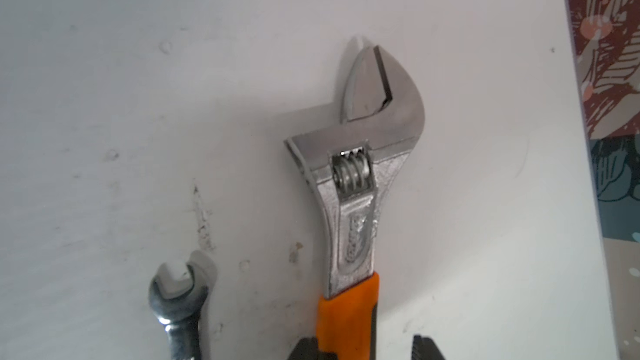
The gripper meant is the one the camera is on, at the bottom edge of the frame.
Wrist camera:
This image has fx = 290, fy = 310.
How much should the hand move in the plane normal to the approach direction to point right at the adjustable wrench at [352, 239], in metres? 0.004 m to the left, 0.028 m up
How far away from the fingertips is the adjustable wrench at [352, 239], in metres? 0.034 m
